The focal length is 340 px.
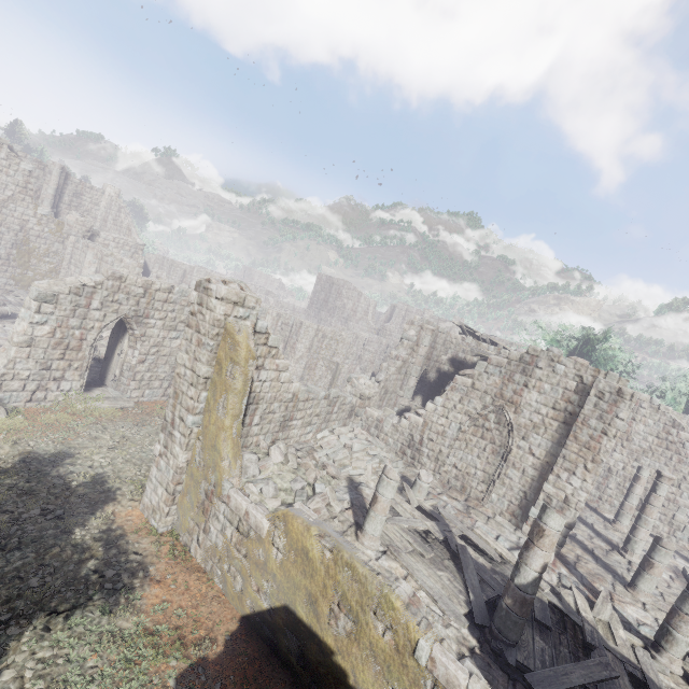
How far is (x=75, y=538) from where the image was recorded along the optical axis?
8859 mm

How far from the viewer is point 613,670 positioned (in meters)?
7.57

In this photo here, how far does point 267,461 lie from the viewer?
10.9m

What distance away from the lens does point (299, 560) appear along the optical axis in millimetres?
7328

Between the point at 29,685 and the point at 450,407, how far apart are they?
46.9 ft

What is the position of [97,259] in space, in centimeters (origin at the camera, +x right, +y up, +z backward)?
(-1925, 659, -2684)

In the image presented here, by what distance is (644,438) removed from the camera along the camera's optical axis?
19406mm

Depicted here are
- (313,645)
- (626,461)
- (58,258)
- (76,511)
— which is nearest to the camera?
(313,645)

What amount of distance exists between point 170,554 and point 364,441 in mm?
8224

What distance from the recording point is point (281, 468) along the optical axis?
1100 cm

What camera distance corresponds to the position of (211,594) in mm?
8445

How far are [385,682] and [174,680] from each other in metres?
3.95

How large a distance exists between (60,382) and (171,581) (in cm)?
1120

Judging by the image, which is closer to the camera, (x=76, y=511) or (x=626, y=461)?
(x=76, y=511)

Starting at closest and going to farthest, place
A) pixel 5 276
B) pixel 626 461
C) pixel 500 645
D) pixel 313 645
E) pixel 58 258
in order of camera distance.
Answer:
pixel 313 645 < pixel 500 645 < pixel 626 461 < pixel 5 276 < pixel 58 258

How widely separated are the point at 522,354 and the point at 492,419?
3015mm

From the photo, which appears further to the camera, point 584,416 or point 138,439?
point 138,439

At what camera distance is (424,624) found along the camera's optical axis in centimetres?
604

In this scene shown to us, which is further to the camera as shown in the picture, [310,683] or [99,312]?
[99,312]

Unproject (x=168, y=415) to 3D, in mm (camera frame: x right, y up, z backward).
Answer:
(-5169, -2071, -10117)

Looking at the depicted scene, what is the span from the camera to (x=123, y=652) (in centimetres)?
670

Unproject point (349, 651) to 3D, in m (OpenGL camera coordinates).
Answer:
(0.09, -5.79, -6.49)

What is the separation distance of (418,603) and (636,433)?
66.3 ft
